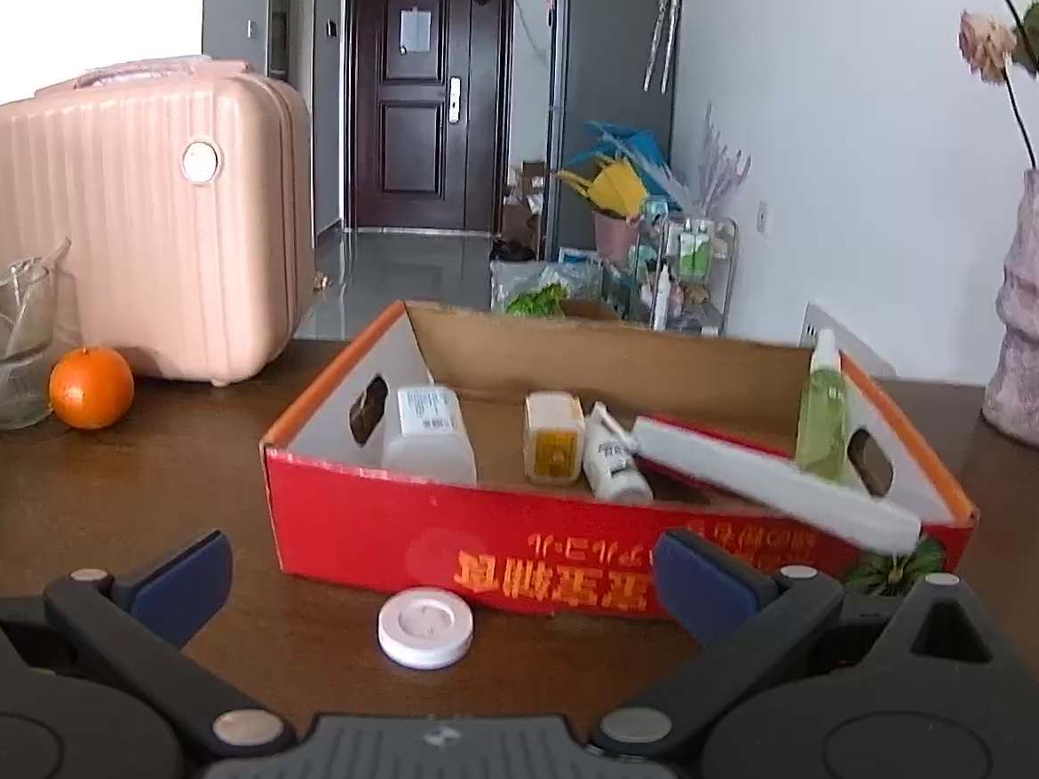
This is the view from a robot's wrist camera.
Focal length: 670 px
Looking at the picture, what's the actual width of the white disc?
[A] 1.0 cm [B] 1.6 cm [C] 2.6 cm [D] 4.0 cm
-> D
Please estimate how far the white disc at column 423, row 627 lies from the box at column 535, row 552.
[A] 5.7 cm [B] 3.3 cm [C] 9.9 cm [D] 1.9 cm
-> A
